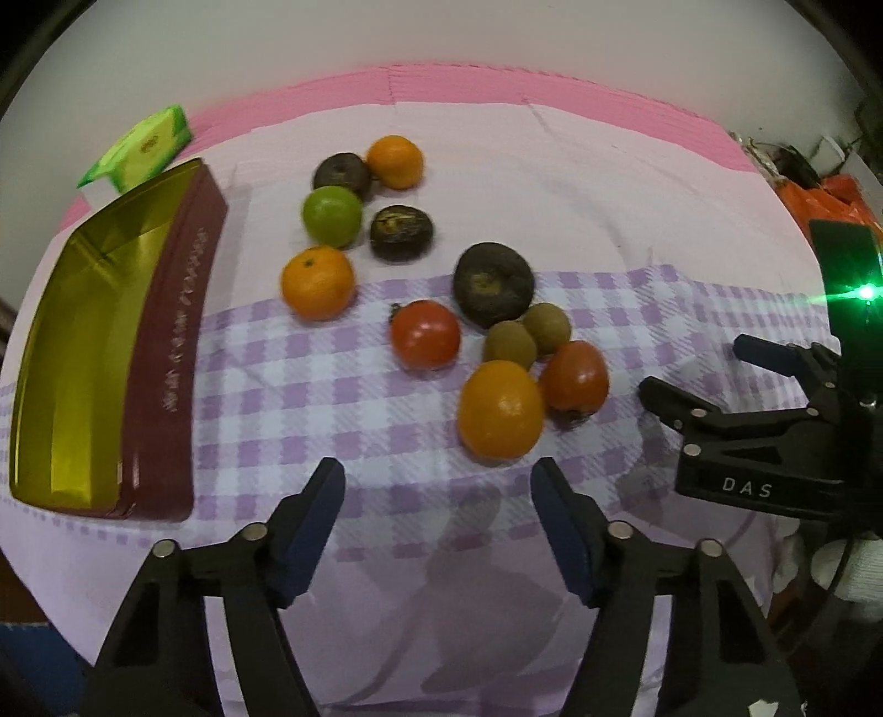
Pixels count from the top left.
If the green lime is pushed straight away from the dark wrinkled fruit located at (493, 284), which way does the green lime slide in the image, left or right? Left
Which of the red tomato located at (574, 375) or the green lime does not have the other one to its right, from the camera's view? The red tomato
Printing this photo line by line beginning at the top, would the red tomato located at (574, 375) start printing later than the green lime? Yes
